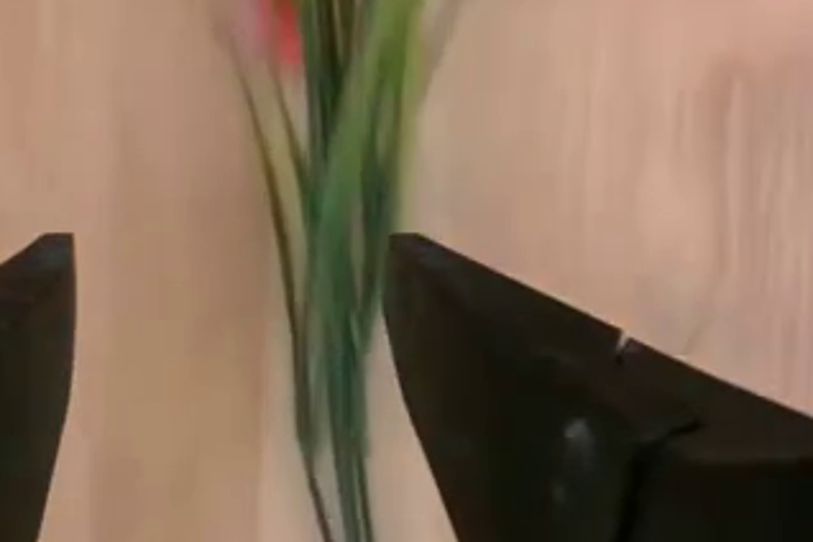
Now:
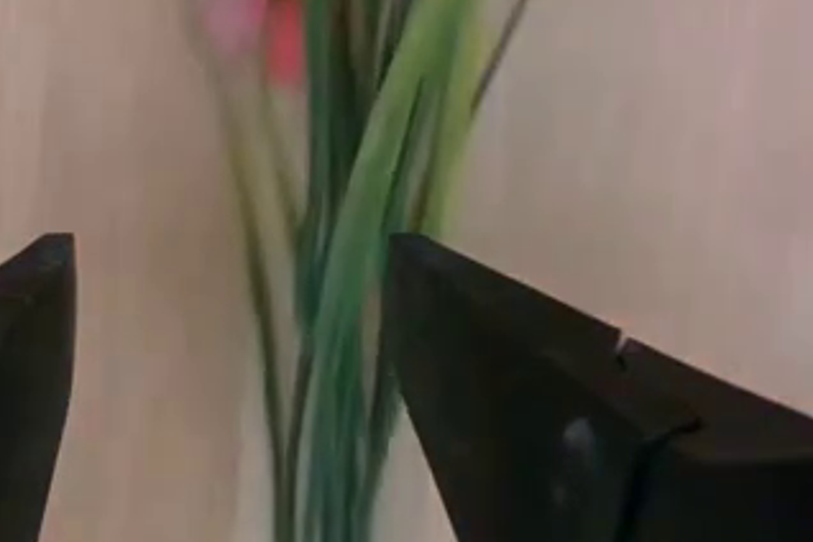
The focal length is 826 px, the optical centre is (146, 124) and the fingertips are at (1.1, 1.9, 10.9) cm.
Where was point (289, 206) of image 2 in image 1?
[298, 170]
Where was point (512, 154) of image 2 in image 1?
[454, 123]
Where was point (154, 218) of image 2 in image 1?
[200, 191]
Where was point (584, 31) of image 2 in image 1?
[497, 34]
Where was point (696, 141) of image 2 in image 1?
[578, 106]
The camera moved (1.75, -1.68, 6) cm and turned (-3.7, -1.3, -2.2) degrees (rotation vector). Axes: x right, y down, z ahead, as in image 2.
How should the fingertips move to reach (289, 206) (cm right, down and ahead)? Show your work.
Match in image 1: (298, 170)
Lens distortion: small
With the camera's turn undone = (298, 170) rotated by (3.7, 1.3, 2.2) degrees = (316, 123)
Shift in y = 123 − 206 = -83 px
Pixels from centre = 123 − 124 = -1 px
Depth = (focal length × move down − pixels from centre × move ahead) ÷ shift = (826 × (-1.68) − (-1) × 6) ÷ (-83) = (-1387.68 − (-6)) ÷ (-83) = -1381.68 ÷ (-83) = 16.6 cm
Right of the camera = (x − centre x) × depth ÷ focal length = (289 − 146) × 16.6 ÷ 826 = 2.9 cm
Down from the camera = (y − centre y) × depth ÷ focal length = (206 − 124) × 16.6 ÷ 826 = 1.6 cm
Offset = (right, down, depth) − fingertips = (2.9, 1.6, 16.6) − (1.1, 1.9, 10.9) = (1.8, -0.3, 5.7) cm
Would closing now pinch that exact spot? no
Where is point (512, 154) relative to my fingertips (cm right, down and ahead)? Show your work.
Match in image 1: (454, 123)
Lens distortion: small
With the camera's turn undone = (454, 123) rotated by (3.7, 1.3, 2.2) degrees = (477, 82)
Shift in y = 82 − 154 = -72 px
Pixels from centre = 82 − 124 = -42 px
Depth = (focal length × move down − pixels from centre × move ahead) ÷ shift = (826 × (-1.68) − (-42) × 6) ÷ (-72) = (-1387.68 − (-252)) ÷ (-72) = -1135.68 ÷ (-72) = 15.8 cm
Right of the camera = (x − centre x) × depth ÷ focal length = (512 − 146) × 15.8 ÷ 826 = 7.0 cm
Down from the camera = (y − centre y) × depth ÷ focal length = (154 − 124) × 15.8 ÷ 826 = 0.6 cm
Offset = (right, down, depth) − fingertips = (7.0, 0.6, 15.8) − (1.1, 1.9, 10.9) = (5.9, -1.3, 4.9) cm
Would closing now pinch that exact spot? no
